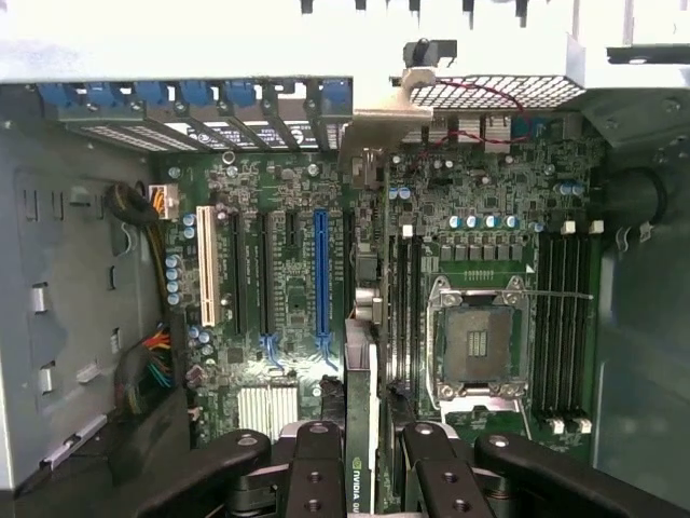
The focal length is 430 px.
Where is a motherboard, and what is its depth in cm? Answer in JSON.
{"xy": [451, 261], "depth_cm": 31.3}
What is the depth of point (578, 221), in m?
0.304
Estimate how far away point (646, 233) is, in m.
0.265
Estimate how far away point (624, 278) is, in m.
0.289
